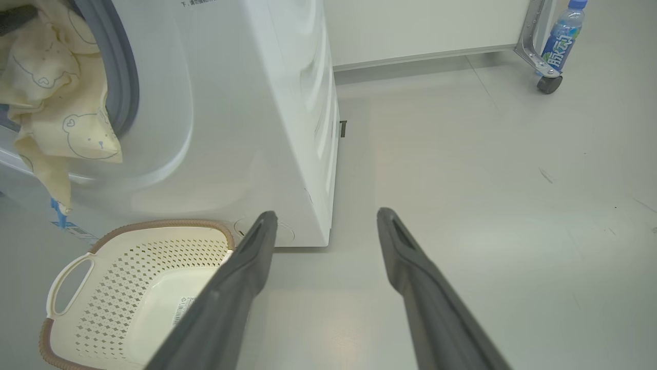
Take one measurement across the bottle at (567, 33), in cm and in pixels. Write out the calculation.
True span ≈ 6.3 cm
Opposite edges: (553, 26), (576, 37)
Span in pixels = √((576 − 553)² + (37 − 26)²) = 25 px
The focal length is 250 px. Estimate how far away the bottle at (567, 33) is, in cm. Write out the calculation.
Distance from the camera = focal length × true span / span in pixels = 250 × 6.3 / 25 = 63.0 cm
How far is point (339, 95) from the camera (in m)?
0.866
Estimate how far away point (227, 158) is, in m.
0.311
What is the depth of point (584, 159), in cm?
52.3
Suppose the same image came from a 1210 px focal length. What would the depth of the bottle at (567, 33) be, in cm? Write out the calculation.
Distance from the camera = focal length × true span / span in pixels = 1210 × 6.3 / 25 = 304.9 cm
